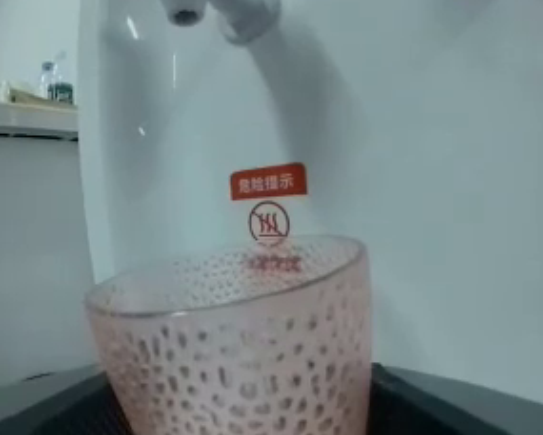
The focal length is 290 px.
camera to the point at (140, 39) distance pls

12.4 cm

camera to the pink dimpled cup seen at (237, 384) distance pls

5.0 cm

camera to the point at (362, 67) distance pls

9.1 cm

